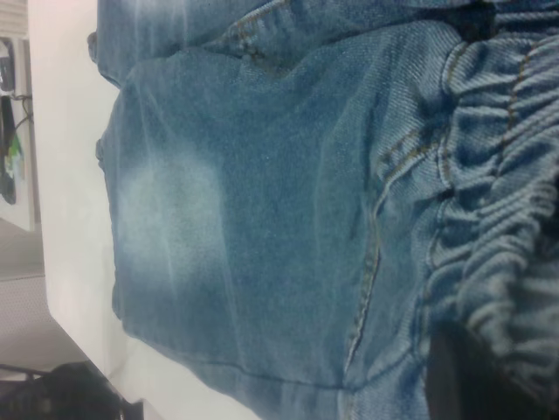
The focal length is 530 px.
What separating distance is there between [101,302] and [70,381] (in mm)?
1943

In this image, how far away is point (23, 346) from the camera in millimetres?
2552

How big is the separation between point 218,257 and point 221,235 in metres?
0.016

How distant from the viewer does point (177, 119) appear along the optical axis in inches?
13.69

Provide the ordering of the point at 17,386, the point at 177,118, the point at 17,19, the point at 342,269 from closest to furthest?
the point at 342,269 → the point at 177,118 → the point at 17,19 → the point at 17,386

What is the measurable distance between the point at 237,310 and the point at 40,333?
2565 millimetres

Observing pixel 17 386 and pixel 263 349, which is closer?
pixel 263 349

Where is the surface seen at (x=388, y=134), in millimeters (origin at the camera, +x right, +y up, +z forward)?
(43, 31, 203)

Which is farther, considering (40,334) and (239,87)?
(40,334)

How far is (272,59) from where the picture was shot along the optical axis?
0.267 meters

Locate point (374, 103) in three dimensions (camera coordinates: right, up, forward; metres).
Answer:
(0.039, 0.044, 0.210)

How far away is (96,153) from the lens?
1.866ft

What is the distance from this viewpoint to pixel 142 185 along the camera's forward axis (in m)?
0.413

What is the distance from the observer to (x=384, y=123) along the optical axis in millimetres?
205

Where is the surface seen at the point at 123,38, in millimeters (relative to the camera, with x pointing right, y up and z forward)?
(-128, 148, 452)

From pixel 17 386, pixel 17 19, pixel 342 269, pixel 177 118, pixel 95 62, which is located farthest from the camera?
pixel 17 386

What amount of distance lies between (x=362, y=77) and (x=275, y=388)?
0.601ft

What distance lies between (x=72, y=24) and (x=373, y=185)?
526mm

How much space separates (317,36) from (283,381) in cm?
18.4

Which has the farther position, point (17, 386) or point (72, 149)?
point (17, 386)

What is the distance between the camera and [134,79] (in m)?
0.398

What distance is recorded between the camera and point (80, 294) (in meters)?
0.692

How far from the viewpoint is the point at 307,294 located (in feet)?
0.891
